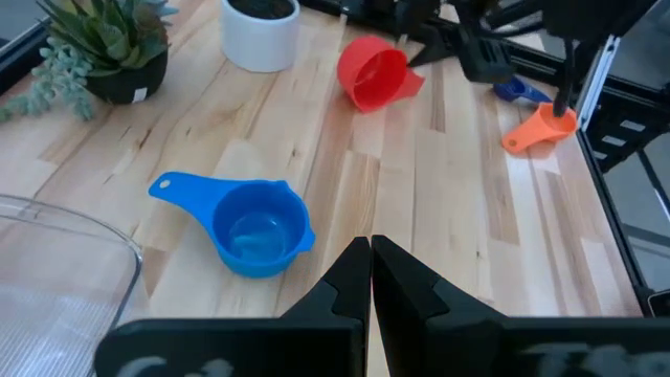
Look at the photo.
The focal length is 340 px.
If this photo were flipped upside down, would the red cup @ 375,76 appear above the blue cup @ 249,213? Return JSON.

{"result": "no"}

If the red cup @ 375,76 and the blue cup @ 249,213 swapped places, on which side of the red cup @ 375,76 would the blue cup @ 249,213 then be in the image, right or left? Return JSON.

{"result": "right"}

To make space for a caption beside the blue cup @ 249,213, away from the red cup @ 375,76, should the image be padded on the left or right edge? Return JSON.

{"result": "left"}

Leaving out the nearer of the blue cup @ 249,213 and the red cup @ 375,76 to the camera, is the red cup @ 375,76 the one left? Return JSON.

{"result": "yes"}

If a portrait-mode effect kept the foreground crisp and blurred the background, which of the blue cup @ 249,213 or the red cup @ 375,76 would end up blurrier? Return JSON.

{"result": "the red cup"}

